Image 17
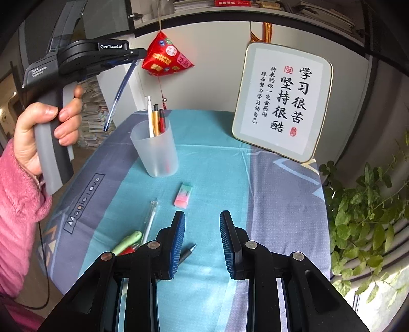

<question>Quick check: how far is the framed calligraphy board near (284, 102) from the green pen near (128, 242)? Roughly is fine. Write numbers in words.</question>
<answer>Thirty-eight centimetres</answer>
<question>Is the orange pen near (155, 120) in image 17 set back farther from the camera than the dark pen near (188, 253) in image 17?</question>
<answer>Yep</answer>
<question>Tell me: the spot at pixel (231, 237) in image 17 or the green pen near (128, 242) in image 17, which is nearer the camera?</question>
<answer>The spot at pixel (231, 237) in image 17</answer>
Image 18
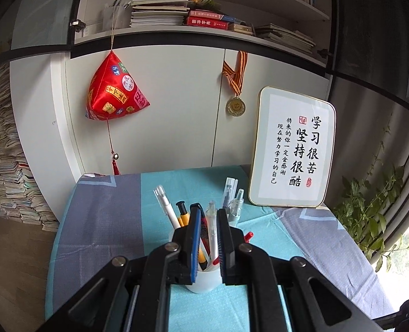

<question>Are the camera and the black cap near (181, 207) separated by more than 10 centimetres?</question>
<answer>Yep</answer>
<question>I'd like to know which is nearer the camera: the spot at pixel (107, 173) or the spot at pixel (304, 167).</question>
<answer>The spot at pixel (304, 167)</answer>
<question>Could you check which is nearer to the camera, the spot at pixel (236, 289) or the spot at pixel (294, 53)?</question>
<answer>The spot at pixel (236, 289)</answer>
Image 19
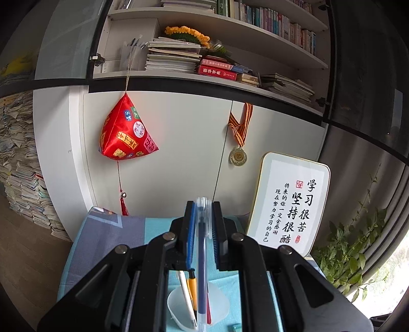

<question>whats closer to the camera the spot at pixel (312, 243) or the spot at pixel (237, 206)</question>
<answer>The spot at pixel (312, 243)</answer>
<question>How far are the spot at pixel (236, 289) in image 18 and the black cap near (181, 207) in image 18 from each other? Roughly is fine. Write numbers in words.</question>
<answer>Fifteen centimetres</answer>
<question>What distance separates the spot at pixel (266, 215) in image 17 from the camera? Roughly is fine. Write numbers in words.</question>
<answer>Twenty-three centimetres</answer>
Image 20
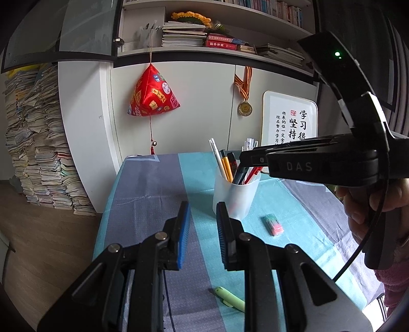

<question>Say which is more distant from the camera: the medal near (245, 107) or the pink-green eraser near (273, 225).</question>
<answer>The medal</answer>
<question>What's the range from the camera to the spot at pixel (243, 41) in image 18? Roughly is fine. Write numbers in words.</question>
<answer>Forty-six centimetres</answer>
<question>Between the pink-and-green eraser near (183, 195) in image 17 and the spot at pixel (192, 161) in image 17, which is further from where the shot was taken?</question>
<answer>The spot at pixel (192, 161) in image 17</answer>
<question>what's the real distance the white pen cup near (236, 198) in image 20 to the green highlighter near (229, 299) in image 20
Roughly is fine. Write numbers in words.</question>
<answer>Fifteen centimetres</answer>
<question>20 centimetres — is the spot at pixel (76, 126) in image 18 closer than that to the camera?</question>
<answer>Nope</answer>
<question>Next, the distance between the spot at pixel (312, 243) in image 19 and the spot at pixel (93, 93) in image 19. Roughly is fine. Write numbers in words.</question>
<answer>Seventy-eight centimetres</answer>
